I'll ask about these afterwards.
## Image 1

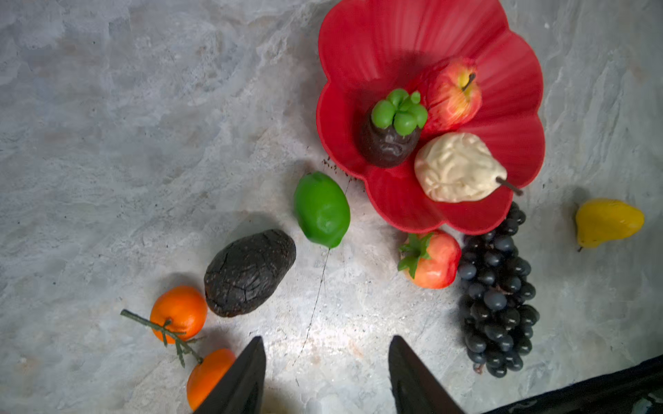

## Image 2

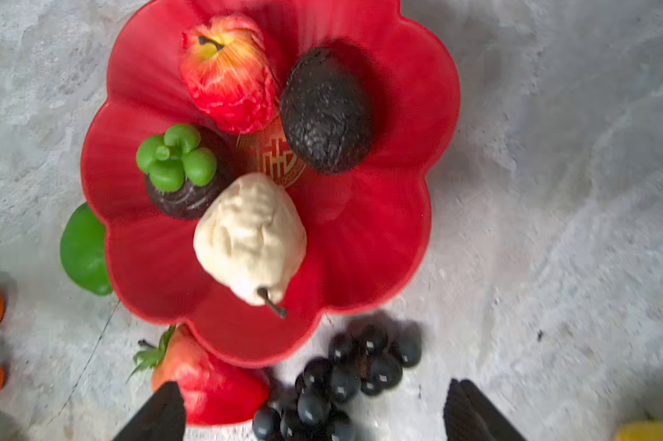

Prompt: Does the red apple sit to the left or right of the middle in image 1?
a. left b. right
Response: b

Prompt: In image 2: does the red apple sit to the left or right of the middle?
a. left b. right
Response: a

